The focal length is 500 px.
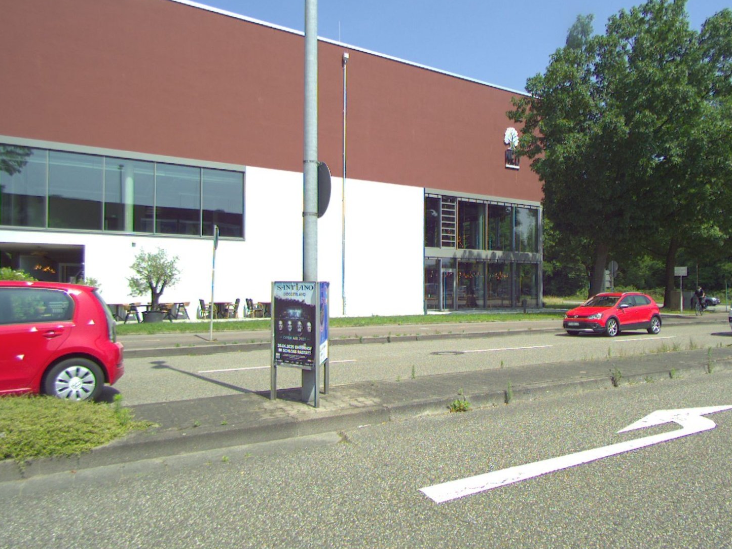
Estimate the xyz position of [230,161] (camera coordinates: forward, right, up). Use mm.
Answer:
(24496, -6580, 5247)

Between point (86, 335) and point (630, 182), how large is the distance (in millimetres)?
26736

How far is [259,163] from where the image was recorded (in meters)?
25.3

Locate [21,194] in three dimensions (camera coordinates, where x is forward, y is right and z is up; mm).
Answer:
(32233, -21757, 4859)

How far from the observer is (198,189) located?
2382cm

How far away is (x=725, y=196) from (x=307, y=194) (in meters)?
28.0

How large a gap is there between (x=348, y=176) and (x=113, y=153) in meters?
11.4

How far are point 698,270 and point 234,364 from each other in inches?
3259

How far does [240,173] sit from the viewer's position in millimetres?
24826

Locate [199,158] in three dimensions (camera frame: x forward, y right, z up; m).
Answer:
(23.81, -7.84, 5.24)

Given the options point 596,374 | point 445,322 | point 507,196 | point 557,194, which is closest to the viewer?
point 596,374

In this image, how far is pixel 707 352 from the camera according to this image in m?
8.88

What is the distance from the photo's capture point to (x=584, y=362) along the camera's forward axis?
777 cm

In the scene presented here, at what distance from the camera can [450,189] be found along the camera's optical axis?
30851 mm

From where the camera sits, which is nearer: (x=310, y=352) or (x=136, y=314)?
(x=310, y=352)

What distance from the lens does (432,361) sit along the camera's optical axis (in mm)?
9342

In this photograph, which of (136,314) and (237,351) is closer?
(136,314)

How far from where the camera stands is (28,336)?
5652mm

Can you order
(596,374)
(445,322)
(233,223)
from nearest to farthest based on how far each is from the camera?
(596,374), (445,322), (233,223)

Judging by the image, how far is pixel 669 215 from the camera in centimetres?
2765

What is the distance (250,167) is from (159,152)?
4.17 m

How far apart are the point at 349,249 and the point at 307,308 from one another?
22449 millimetres

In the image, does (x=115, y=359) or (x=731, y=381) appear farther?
(x=731, y=381)
